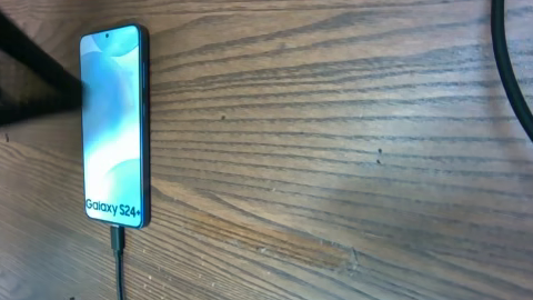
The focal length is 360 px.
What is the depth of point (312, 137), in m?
0.216
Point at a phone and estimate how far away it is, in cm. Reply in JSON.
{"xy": [113, 48], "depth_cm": 28.3}
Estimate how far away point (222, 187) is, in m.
0.254
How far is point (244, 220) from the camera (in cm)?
24.8
